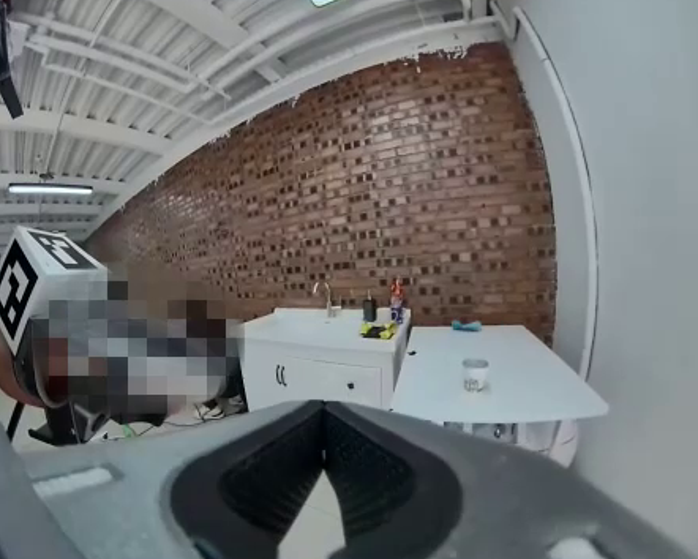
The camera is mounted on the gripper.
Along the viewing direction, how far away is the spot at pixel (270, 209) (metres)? 1.74 m
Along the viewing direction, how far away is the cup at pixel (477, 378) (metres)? 0.60 m
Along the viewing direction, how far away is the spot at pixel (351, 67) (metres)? 1.36 m
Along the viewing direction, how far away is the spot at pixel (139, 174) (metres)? 2.60 m
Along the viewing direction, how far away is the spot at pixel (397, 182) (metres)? 1.39 m
